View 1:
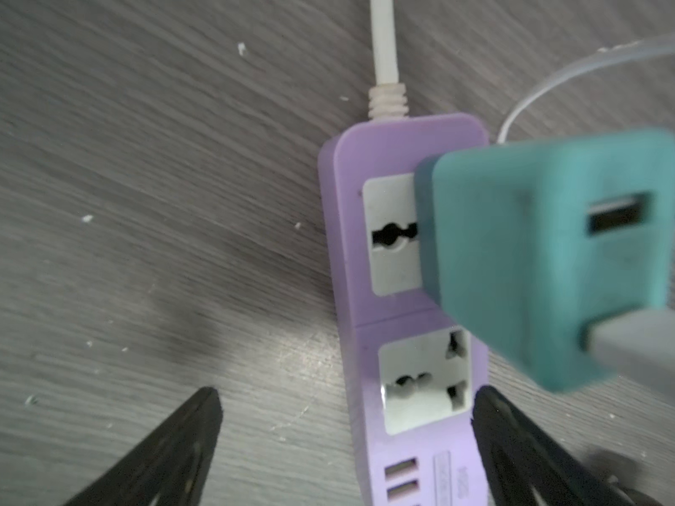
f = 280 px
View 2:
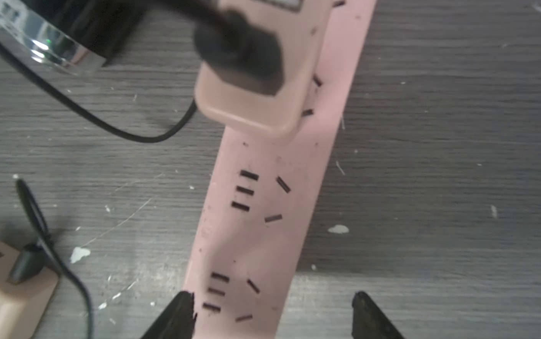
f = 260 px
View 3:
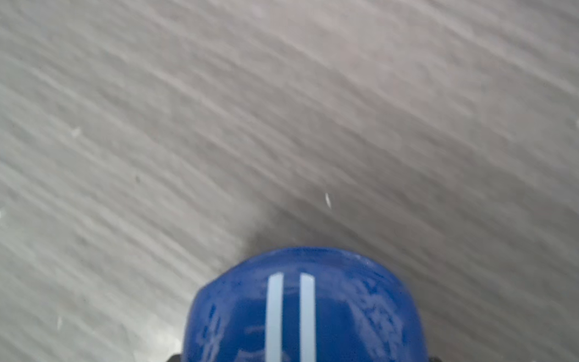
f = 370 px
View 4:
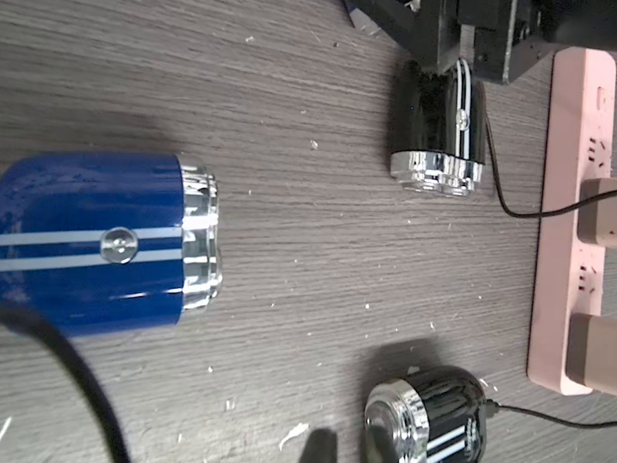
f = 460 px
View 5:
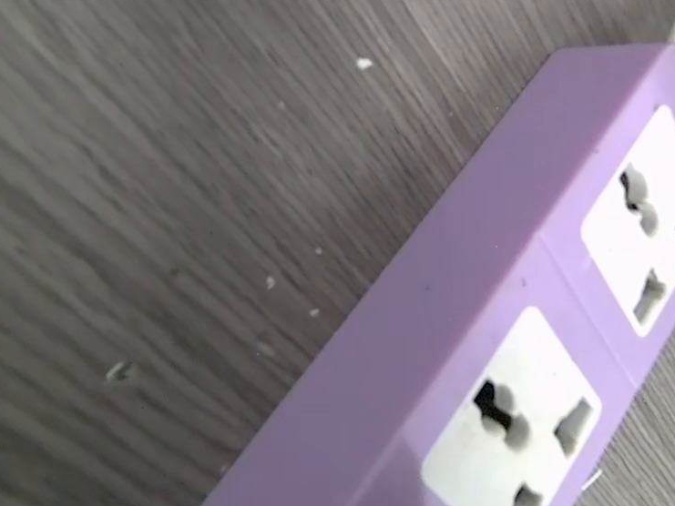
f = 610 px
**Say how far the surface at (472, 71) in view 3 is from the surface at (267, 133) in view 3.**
About 0.058 m.

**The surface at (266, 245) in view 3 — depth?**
About 0.107 m.

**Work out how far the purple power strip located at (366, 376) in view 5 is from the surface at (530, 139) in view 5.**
About 0.054 m.

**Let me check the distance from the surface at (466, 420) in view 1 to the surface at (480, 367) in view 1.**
About 0.020 m.

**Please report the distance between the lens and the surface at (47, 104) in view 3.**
About 0.121 m.

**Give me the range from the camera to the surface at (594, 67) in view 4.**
About 0.311 m.

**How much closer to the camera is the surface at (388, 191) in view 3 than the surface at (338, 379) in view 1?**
0.024 m.

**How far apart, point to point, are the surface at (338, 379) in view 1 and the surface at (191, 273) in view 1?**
About 0.072 m.

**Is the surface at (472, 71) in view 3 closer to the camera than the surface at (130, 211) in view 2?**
Yes.

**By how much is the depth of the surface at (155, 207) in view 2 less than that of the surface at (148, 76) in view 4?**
0.047 m.

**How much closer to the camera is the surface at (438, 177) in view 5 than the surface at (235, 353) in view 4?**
0.079 m.

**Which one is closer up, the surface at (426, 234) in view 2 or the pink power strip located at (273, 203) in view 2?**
The pink power strip located at (273, 203) in view 2.

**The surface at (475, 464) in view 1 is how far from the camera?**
About 0.109 m.

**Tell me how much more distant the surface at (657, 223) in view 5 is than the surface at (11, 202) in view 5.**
About 0.022 m.

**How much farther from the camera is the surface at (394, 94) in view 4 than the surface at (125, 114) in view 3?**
0.132 m.

